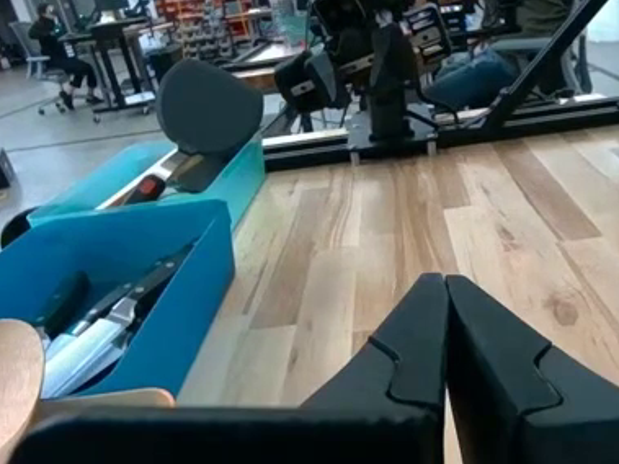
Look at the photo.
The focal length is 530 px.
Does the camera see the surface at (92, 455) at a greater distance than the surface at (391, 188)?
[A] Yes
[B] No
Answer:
[B] No
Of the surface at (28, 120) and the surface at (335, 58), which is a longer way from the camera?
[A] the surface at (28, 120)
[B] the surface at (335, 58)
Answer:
[A] the surface at (28, 120)
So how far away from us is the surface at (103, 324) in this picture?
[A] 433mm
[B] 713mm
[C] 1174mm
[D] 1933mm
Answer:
[A] 433mm
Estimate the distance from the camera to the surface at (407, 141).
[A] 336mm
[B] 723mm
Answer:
[B] 723mm
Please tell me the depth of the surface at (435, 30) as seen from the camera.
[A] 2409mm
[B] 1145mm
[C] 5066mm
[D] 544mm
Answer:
[D] 544mm
